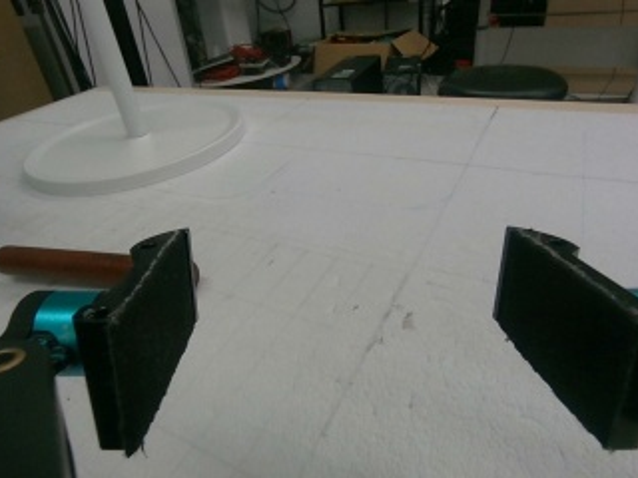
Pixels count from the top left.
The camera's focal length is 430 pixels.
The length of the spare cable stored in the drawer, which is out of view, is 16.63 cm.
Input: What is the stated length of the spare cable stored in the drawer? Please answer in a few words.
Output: 16.63 cm
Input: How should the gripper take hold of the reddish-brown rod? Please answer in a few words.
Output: Grip it across its narrow width.
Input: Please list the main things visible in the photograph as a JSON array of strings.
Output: ["white table surface", "round white base with upright pole", "reddish-brown rod", "black gripper fingers", "dark round stool seat", "cardboard box"]
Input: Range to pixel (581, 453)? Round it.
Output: About 6 inches.
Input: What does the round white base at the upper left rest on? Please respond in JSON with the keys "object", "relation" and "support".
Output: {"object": "round white base", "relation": "on", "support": "white table surface"}
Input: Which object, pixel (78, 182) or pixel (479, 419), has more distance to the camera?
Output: Pixel (78, 182).
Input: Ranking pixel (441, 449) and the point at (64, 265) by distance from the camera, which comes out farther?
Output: The point at (64, 265).
